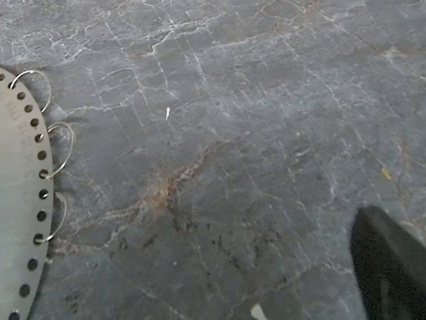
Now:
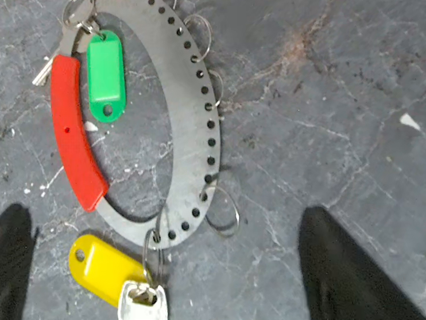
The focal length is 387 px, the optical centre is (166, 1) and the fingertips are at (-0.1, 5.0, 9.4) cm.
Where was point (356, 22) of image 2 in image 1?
[225, 181]
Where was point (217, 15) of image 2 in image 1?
[87, 134]
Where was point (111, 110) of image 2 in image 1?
out of view
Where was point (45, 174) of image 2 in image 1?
out of view
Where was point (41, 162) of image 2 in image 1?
out of view
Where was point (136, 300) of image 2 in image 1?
out of view
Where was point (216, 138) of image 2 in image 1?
[33, 287]
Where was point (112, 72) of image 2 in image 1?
out of view
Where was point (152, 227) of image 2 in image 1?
out of view
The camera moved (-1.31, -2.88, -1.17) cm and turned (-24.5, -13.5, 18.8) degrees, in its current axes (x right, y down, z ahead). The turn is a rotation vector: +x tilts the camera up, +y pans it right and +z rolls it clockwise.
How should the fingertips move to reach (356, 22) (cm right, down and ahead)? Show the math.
Match in image 1: (225, 181)
Lens distortion: small, but non-square pixels can throw off triangulation
Estimated depth ≈ 19.2 cm
Right of the camera ≈ 9.5 cm
Down from the camera ≈ 0.9 cm
From the fingertips = (right, down, depth) - fingertips = (9.5, 0.9, 19.2) - (-0.1, 5.0, 9.4) = (9.6, -4.1, 9.8) cm
Would the fingertips close on that exact spot? no
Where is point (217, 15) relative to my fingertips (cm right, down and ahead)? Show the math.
Match in image 1: (87, 134)
Lens distortion: small, but non-square pixels can throw off triangulation
Estimated depth ≈ 21.6 cm
Right of the camera = (x - centre x) × depth / focal length = (217 - 166) × 21.6 / 387 = 2.8 cm
Down from the camera = (y - centre y) × depth / focal length = (15 - 1) × 21.6 / 387 = 0.8 cm
From the fingertips = (right, down, depth) - fingertips = (2.8, 0.8, 21.6) - (-0.1, 5.0, 9.4) = (2.9, -4.2, 12.2) cm
Would the fingertips close on that exact spot? no
